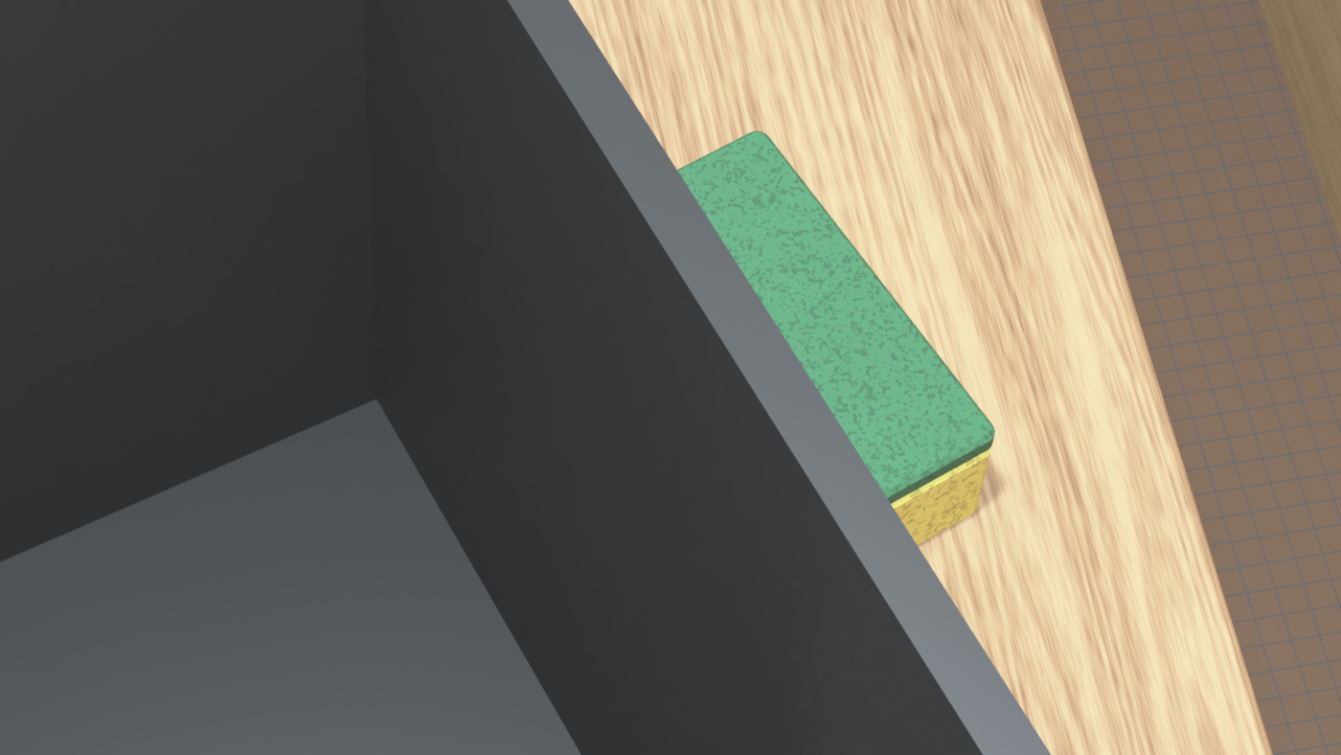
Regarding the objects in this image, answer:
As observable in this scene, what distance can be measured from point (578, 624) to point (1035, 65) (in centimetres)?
21.4

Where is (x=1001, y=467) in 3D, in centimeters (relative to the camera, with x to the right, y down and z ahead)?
(7.3, 2.0, 85.7)

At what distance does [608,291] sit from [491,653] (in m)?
0.183

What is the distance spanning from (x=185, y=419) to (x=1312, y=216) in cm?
102.3

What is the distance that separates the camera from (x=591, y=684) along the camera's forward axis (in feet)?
2.561

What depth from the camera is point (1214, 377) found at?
1.716m

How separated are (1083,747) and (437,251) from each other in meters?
0.181

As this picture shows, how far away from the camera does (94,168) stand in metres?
0.729

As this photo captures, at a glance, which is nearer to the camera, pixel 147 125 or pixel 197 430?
pixel 147 125

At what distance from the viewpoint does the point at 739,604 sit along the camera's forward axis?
662mm

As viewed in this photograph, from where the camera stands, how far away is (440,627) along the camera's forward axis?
0.827 metres

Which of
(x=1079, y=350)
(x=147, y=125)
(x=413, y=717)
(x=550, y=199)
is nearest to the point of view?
(x=550, y=199)

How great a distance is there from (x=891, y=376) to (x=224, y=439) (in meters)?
0.143

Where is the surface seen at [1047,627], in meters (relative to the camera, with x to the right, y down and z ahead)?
(0.081, 0.054, 0.837)

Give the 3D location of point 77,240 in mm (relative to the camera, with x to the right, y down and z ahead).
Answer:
(-113, -26, 745)

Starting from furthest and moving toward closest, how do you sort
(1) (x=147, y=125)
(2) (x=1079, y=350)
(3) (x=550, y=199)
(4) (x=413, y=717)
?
(2) (x=1079, y=350) → (4) (x=413, y=717) → (1) (x=147, y=125) → (3) (x=550, y=199)

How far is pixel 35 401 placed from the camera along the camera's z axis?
785 millimetres

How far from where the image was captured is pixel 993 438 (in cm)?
82.2

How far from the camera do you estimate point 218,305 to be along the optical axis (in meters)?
0.790

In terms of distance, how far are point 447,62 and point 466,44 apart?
0.017 metres

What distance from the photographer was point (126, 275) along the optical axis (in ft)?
2.506

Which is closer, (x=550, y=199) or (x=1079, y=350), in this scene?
(x=550, y=199)

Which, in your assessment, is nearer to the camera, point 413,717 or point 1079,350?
point 413,717
